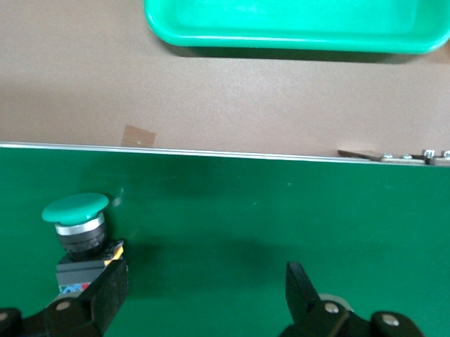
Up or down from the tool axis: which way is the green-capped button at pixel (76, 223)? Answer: Up.
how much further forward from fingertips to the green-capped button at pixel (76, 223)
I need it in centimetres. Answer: 1.0 cm.
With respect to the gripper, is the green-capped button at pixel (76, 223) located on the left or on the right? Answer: Left.
